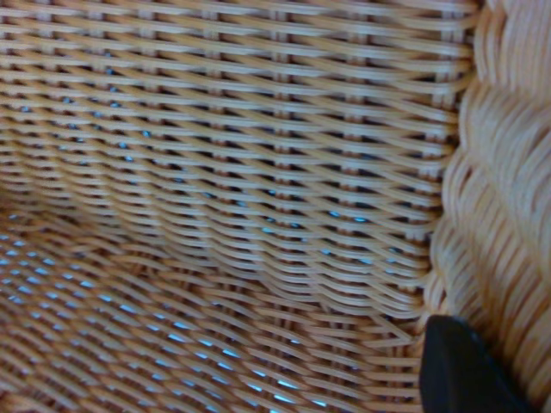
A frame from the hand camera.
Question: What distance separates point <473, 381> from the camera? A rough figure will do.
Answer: About 9 centimeters from the camera.

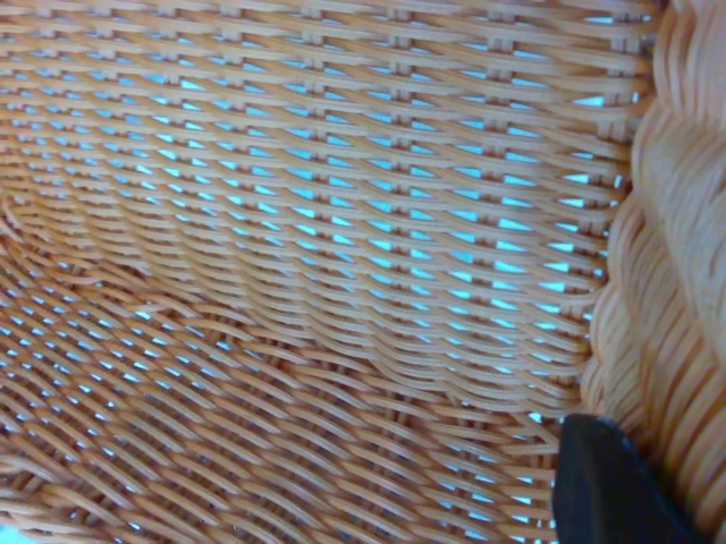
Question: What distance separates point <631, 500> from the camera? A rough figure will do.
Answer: About 9 centimeters from the camera.

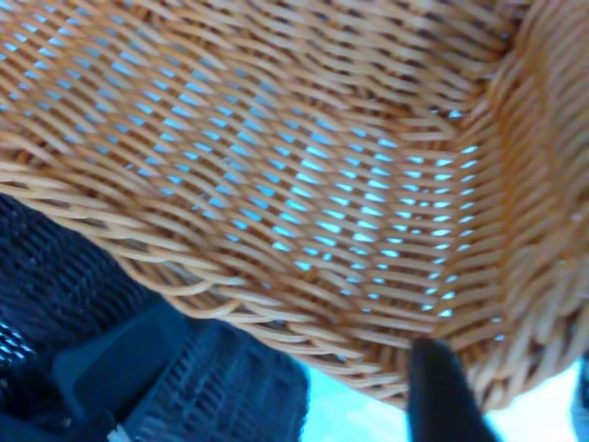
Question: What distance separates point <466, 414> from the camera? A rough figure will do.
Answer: About 9 centimeters from the camera.

